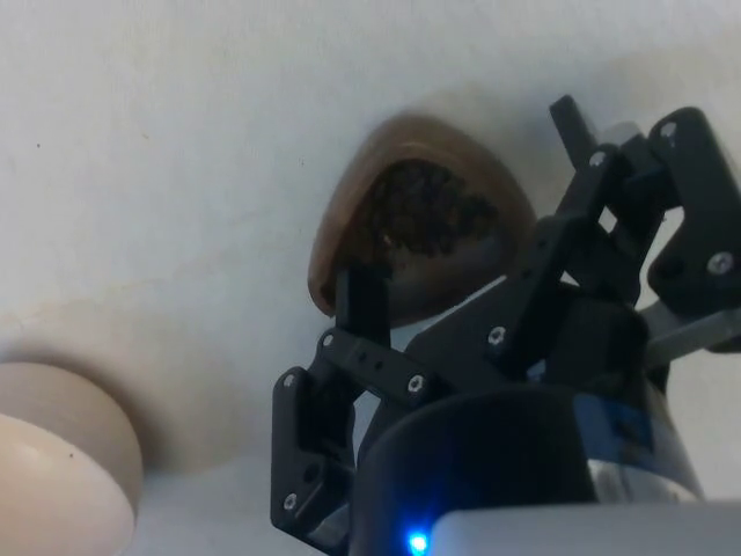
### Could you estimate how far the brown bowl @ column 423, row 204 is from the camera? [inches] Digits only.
10.5

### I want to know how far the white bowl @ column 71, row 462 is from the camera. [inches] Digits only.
15.2

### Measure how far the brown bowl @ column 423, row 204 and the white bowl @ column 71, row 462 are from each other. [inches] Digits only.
9.9

